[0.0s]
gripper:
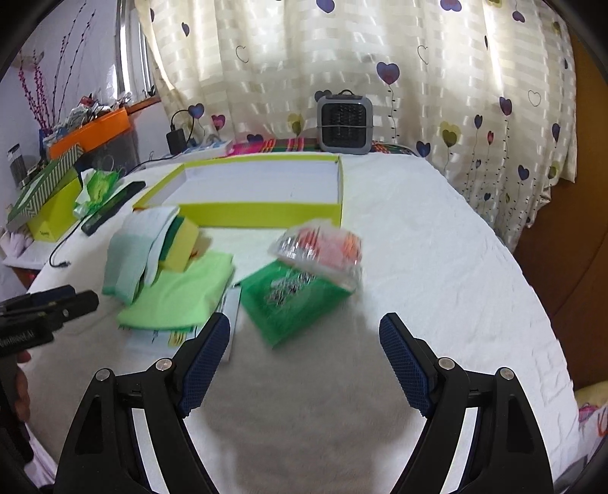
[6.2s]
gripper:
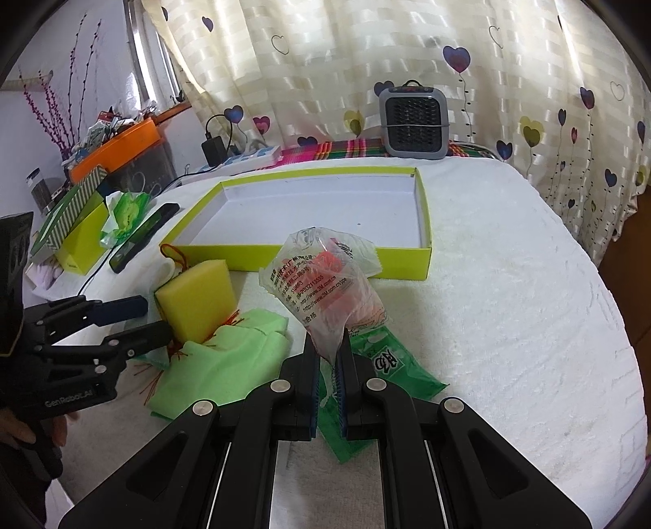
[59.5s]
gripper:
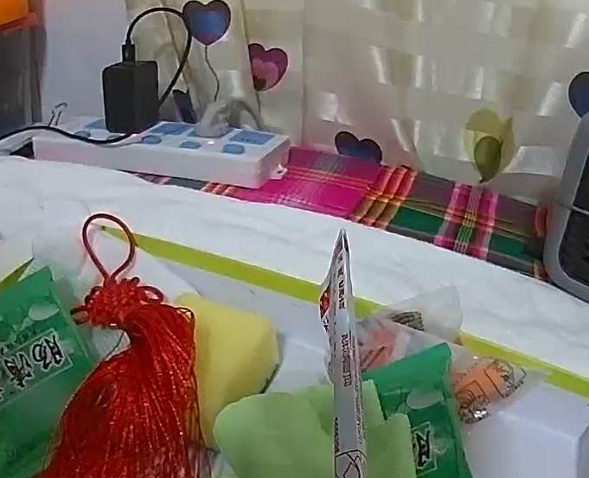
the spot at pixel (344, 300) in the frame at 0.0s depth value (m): 0.18
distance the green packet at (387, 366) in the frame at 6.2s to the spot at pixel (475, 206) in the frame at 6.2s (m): 0.23
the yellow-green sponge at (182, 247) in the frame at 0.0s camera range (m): 0.19
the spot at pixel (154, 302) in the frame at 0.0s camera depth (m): 0.16
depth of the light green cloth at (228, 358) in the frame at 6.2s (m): 0.15
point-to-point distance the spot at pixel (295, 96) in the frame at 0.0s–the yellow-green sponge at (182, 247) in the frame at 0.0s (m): 0.52
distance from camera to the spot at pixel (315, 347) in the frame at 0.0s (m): 0.15
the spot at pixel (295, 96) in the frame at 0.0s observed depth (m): 0.50
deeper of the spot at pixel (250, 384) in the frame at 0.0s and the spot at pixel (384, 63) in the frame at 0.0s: spot at pixel (384, 63) in the frame at 0.0s
